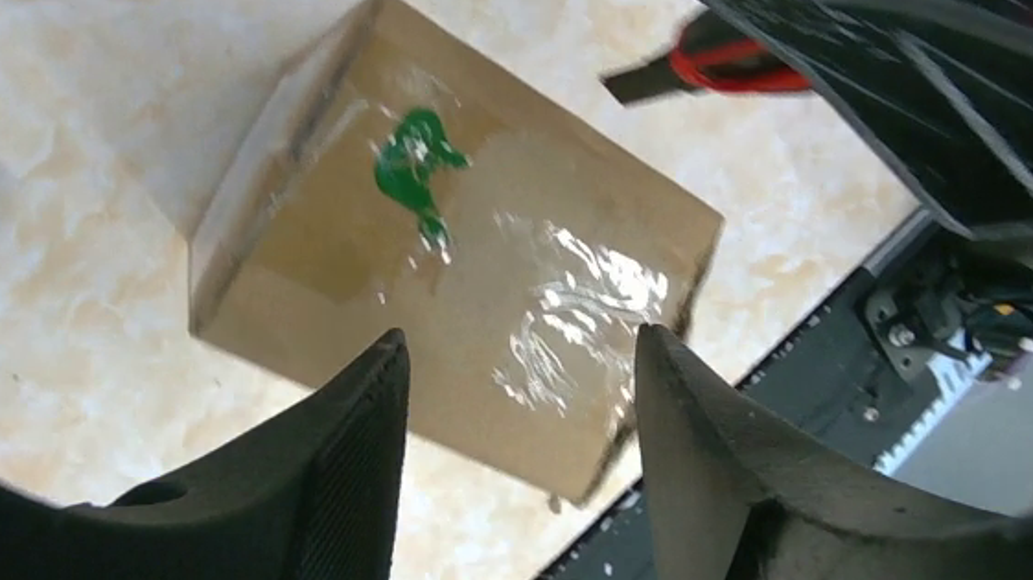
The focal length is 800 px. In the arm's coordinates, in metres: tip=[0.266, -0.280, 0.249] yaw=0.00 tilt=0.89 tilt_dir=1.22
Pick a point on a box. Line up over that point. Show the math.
Box: pixel (435, 212)
Where the gripper would land: (442, 309)
Gap right in the image ≈ -0.002 m
Gap up in the image ≈ 0.024 m
Image right, in the arm's axes = (cos(yaw), sin(yaw)) = (cos(0.00), sin(0.00)) = (1.000, 0.000)
Image up, in the arm's axes = (-sin(yaw), cos(yaw)) = (0.000, 1.000)
Move = gap right * image right + gap up * image up = -0.002 * (1.000, 0.000) + 0.024 * (0.000, 1.000) = (-0.002, 0.024) m
Goal = tip + move = (0.266, -0.280) + (-0.002, 0.024) = (0.264, -0.256) m
Distance to move = sqrt((-0.002)^2 + 0.024^2) = 0.024 m
Already lined up (within 0.02 m)? 0.024 >= 0.02, so no
